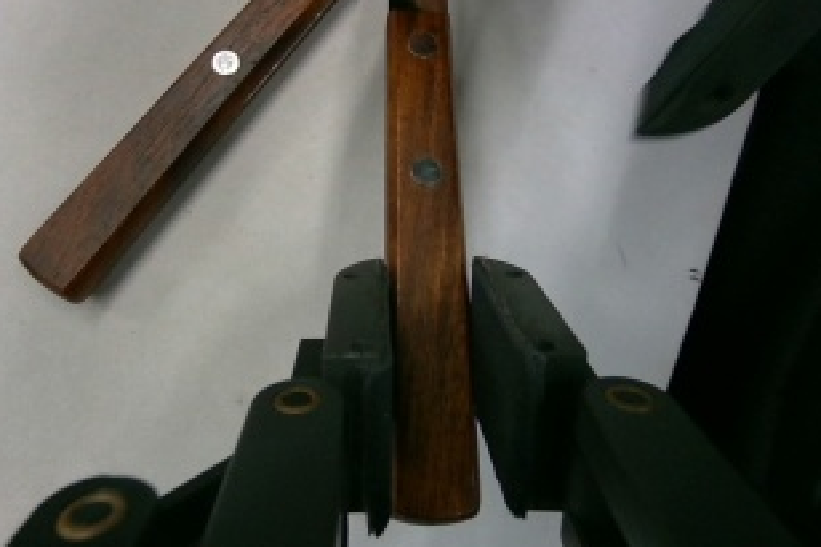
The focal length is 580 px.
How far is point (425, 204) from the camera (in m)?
0.09
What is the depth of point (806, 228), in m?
0.19
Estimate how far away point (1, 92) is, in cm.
13.7
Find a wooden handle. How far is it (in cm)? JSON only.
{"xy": [105, 214], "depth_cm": 12.3}
